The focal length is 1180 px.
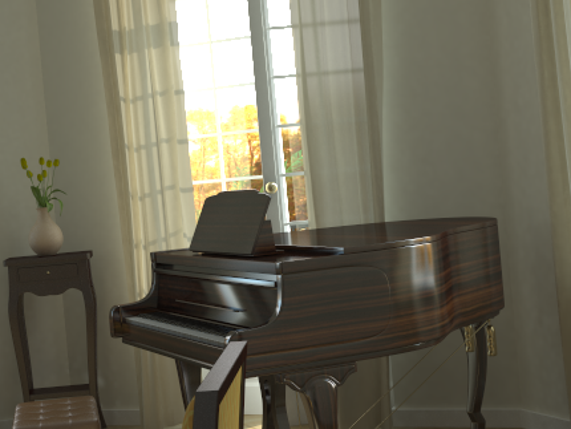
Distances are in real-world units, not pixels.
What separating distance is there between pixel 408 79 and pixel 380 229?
1.23 meters

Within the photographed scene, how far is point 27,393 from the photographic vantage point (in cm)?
699

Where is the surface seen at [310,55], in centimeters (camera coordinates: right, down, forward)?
(13, -89, 661)

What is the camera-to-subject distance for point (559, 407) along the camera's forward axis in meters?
6.31

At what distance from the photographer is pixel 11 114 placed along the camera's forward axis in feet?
24.0

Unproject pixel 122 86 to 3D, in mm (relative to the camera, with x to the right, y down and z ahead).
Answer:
(-980, -769, 7032)

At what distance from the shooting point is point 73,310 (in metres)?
7.45

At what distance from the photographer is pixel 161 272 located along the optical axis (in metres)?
5.79

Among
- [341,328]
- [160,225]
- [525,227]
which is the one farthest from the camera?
[160,225]

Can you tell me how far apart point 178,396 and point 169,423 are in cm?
17

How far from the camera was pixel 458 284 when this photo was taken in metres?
5.41

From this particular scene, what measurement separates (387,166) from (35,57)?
2376 mm

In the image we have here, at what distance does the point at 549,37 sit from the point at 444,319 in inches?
63.4

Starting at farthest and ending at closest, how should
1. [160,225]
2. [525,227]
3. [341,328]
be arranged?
[160,225] > [525,227] > [341,328]

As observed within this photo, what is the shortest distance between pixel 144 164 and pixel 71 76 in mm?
833

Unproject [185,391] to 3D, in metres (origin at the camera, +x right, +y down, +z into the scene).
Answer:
(-0.51, 0.89, 5.96)

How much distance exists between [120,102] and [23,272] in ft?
3.89

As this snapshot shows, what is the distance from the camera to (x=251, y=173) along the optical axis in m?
7.34

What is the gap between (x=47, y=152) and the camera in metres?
7.43

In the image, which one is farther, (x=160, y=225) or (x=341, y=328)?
(x=160, y=225)

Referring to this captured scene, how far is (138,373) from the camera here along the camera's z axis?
7.14 meters

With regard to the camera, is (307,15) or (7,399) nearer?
(307,15)

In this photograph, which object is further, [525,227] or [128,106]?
[128,106]
